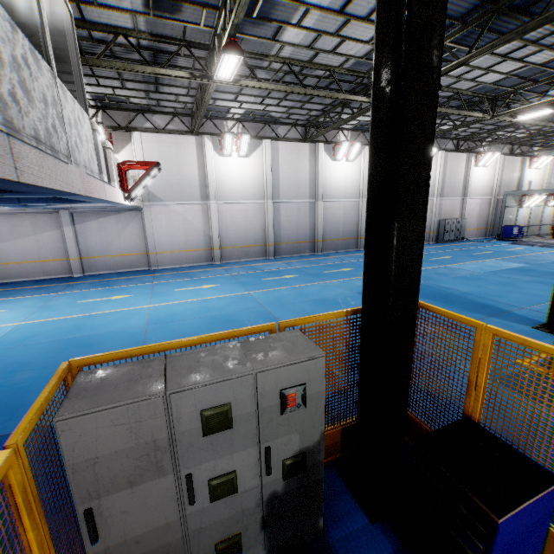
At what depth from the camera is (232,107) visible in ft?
51.1

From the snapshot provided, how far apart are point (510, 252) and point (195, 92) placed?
23.2 metres

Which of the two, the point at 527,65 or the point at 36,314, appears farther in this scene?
the point at 527,65

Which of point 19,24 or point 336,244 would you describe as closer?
point 19,24

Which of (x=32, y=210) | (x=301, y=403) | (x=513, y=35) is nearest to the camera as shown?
(x=301, y=403)

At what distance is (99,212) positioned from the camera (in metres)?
16.1

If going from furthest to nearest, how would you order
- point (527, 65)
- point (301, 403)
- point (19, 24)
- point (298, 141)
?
point (298, 141) → point (527, 65) → point (19, 24) → point (301, 403)

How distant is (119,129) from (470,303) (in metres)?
19.0

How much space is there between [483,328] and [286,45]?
36.9 ft

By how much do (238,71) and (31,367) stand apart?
12.7 meters

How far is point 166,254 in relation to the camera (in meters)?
17.7

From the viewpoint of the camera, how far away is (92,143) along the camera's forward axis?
553 centimetres

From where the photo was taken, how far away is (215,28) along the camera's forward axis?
8.59 m

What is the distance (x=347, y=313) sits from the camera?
3463 mm

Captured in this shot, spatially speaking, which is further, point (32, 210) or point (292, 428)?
point (32, 210)

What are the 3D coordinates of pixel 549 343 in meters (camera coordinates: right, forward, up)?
(6.94, 7.06, -1.69)

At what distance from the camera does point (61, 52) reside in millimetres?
9945

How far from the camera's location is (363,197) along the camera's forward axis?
866 inches

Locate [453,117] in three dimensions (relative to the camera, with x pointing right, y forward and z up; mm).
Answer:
(11834, 18609, 10729)

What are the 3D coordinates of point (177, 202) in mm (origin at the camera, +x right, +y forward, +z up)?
(-6243, 17297, 4676)

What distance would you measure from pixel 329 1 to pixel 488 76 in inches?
384

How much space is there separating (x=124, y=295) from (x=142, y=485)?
1157 centimetres

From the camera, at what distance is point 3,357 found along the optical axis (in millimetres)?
7090
